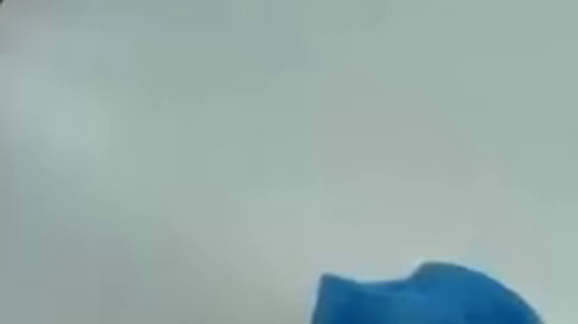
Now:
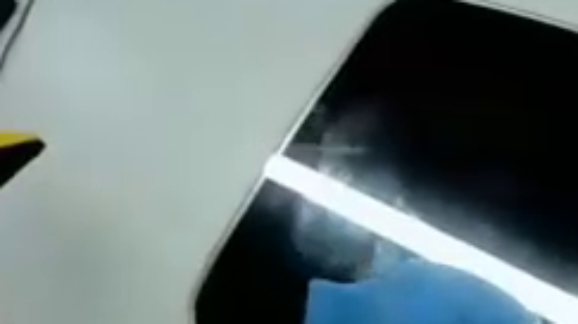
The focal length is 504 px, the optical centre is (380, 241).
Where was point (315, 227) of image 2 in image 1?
out of view
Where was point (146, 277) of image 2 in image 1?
out of view
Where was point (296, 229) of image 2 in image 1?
out of view
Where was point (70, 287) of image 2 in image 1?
out of view
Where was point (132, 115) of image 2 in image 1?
out of view
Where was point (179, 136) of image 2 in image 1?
out of view
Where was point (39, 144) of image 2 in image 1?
out of view
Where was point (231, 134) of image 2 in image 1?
out of view
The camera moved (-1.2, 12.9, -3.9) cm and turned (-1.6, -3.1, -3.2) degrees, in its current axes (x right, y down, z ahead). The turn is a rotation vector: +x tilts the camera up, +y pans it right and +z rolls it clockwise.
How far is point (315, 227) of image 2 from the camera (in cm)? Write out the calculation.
Match in image 1: out of view, so can't triangulate
Depth by eye: about 16.8 cm
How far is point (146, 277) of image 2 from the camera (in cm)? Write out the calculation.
Match in image 1: out of view, so can't triangulate
Depth by eye: about 19.4 cm
